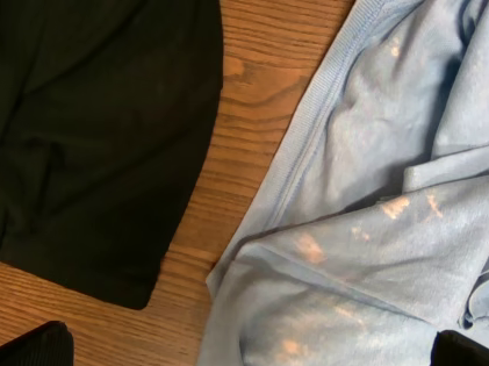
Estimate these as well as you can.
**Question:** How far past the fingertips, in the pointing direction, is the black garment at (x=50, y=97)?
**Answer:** 16.9 centimetres

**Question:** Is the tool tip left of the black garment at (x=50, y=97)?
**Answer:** no

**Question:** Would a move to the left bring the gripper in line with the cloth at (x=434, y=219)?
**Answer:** no

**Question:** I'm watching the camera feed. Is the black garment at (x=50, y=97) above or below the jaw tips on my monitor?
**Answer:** above

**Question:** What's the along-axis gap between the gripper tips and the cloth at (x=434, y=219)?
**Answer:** 10.1 centimetres

